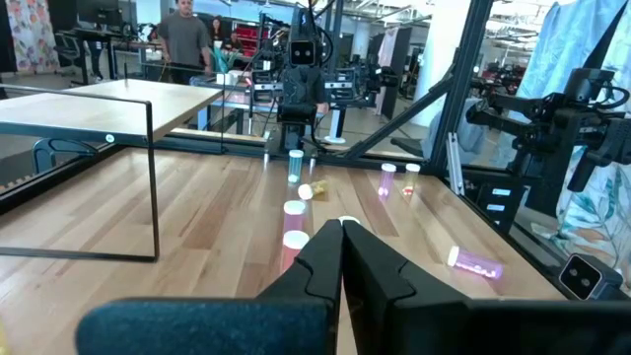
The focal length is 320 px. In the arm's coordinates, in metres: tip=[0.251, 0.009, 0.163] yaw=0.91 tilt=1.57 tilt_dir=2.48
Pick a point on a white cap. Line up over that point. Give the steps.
White cap: at (294, 238)
Where the gripper would land: below the image
Offset right in the image ≈ -0.021 m
Offset up in the image ≈ 0.199 m
Image right, in the arm's axes = (cos(yaw), sin(yaw)) = (cos(0.91), sin(0.91)) = (0.614, 0.790)
Image up, in the arm's axes = (-sin(yaw), cos(yaw)) = (-0.790, 0.614)
Move = offset right × image right + offset up × image up = -0.021 × (0.614, 0.790) + 0.199 × (-0.790, 0.614) = (-0.170, 0.106) m
Goal = tip + move = (0.251, 0.009) + (-0.170, 0.106) = (0.081, 0.115) m
Length of the move = √((-0.170)² + 0.106²) = 0.200 m
Lined up already (within 0.02 m)? 0.200 ≥ 0.02, so no
